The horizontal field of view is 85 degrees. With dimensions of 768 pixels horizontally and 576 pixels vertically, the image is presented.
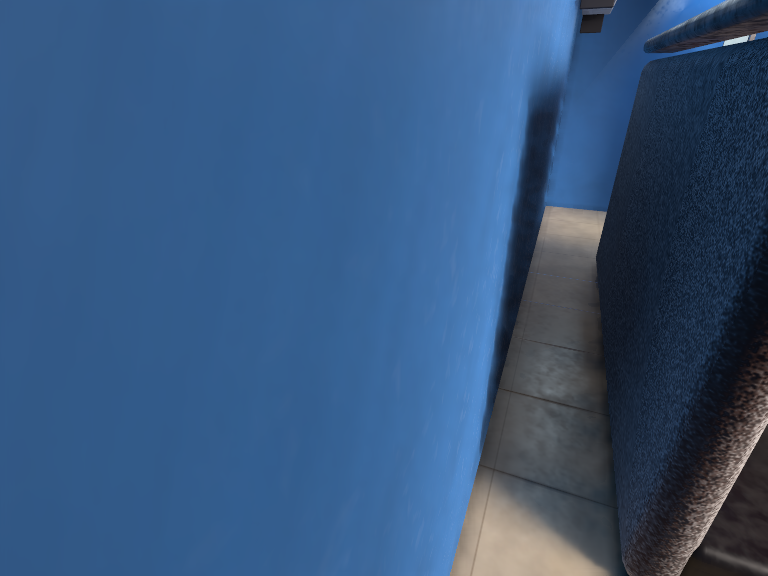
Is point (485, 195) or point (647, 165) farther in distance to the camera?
point (647, 165)

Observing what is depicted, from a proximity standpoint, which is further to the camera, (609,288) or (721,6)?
(609,288)

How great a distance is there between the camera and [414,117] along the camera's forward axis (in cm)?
25.2

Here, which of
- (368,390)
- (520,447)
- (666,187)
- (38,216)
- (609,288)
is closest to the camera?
(38,216)

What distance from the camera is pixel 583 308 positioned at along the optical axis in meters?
2.353

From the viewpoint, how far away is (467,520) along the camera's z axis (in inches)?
48.64

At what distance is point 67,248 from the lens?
0.083 m

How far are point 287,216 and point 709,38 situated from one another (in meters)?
1.832

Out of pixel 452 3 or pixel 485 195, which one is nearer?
pixel 452 3

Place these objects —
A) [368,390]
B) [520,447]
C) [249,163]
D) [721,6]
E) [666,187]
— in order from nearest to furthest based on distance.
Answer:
[249,163] → [368,390] → [721,6] → [666,187] → [520,447]

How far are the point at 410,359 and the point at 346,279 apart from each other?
158 millimetres

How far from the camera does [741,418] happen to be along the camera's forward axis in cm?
76.7

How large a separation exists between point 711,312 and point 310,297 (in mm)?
927

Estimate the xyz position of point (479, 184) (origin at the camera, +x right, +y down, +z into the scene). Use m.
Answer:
(0.114, -0.123, 0.498)

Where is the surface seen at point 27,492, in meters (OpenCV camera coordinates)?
(-0.072, 0.041, 0.084)

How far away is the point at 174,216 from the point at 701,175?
1262mm

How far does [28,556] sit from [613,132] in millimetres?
4442

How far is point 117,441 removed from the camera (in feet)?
0.331

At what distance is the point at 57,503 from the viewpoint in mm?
90

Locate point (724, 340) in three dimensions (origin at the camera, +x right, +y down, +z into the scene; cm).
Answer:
(61.6, 9.5, 75.5)

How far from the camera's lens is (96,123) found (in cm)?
8.4

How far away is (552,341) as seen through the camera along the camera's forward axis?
6.768 ft

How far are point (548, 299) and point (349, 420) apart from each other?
2418 millimetres
